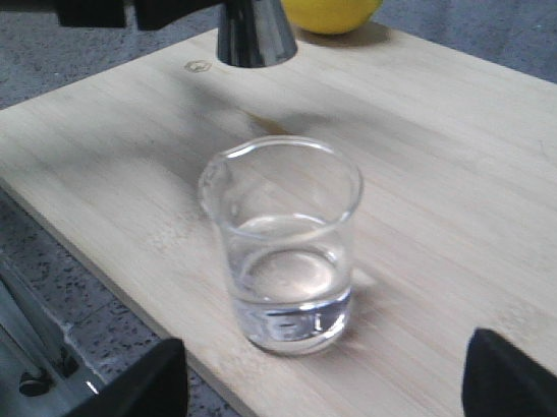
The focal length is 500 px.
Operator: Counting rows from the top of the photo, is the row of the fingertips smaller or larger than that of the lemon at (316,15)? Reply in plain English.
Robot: The row number is larger for the fingertips.
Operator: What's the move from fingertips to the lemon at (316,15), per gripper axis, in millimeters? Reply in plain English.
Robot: Move 6 millimeters to the left, 90 millimeters up and 271 millimeters forward.
